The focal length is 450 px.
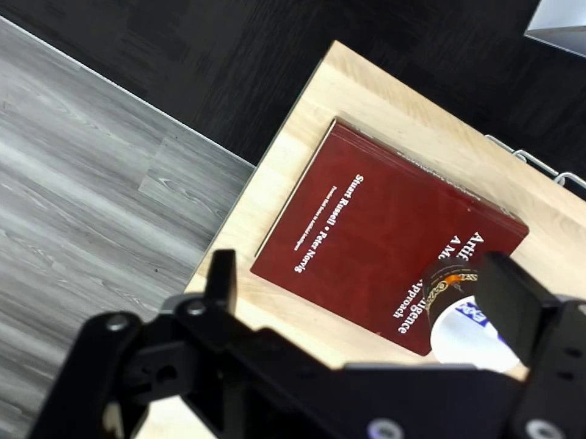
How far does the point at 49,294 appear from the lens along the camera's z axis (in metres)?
1.615

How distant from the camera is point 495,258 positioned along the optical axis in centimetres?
15.2

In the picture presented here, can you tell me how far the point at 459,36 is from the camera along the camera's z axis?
1262 mm

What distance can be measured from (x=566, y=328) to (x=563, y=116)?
4.785 feet

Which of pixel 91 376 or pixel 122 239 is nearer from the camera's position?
pixel 91 376

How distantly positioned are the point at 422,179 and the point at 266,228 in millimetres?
187

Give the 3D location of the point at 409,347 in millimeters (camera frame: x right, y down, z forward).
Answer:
(141, 155, 548)

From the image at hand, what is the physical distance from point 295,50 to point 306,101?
867mm

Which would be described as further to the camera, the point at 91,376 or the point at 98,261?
the point at 98,261

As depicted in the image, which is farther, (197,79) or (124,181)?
(124,181)

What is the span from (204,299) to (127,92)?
1.373 m

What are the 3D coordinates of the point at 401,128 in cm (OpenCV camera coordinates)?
(11.7, -9.9, 49.3)

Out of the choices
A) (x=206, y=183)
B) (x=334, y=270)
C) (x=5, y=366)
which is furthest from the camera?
(x=5, y=366)

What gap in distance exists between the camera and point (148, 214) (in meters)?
1.490

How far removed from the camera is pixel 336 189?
1.578 ft

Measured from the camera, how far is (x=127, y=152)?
141.2cm

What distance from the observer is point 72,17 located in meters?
1.269

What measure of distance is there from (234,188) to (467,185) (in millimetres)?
1015

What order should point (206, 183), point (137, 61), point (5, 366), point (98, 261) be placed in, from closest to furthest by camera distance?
point (137, 61) → point (206, 183) → point (98, 261) → point (5, 366)

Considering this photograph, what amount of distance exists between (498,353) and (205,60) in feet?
3.728

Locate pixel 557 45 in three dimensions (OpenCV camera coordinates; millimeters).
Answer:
(718, -475, 1252)

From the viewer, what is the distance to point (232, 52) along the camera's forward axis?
1.283m

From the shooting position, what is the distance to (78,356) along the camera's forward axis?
93mm
